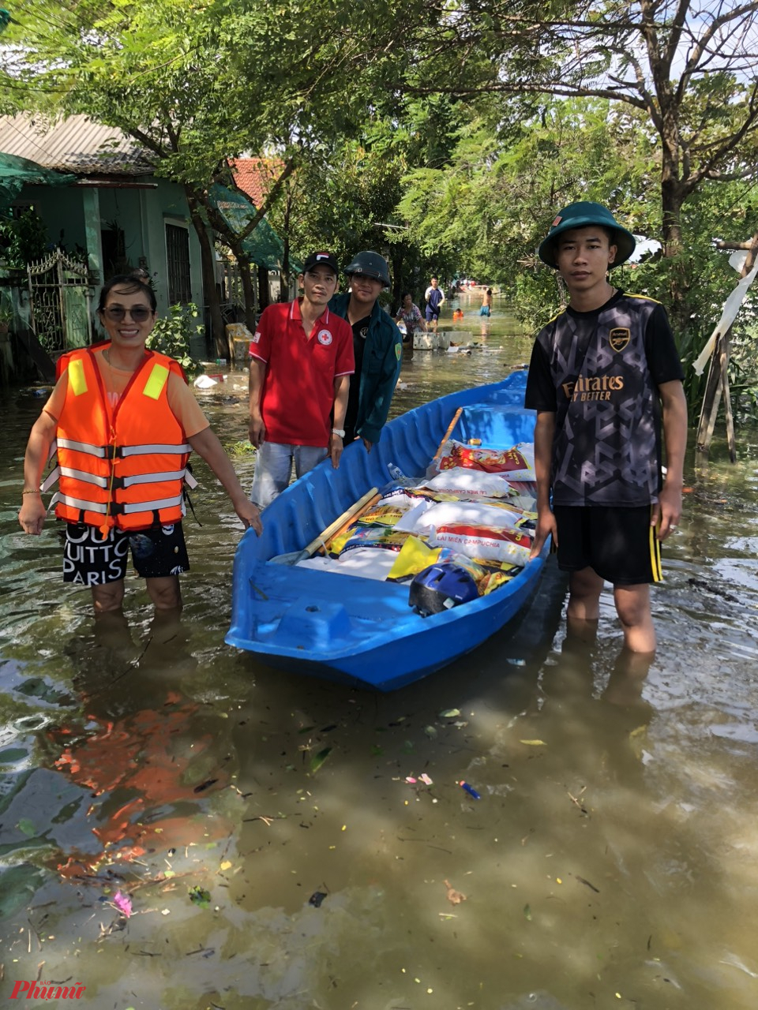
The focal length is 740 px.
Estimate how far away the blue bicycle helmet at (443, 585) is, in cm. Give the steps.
Endpoints: (408, 603), (473, 579)
True span ≈ 31.3 cm
Span in pixels = sqrt((473 - 408)^2 + (603 - 579)^2) = 69 px
Depth = focal length * true span / span in pixels = 740 * 31.3 / 69 = 335.7 cm
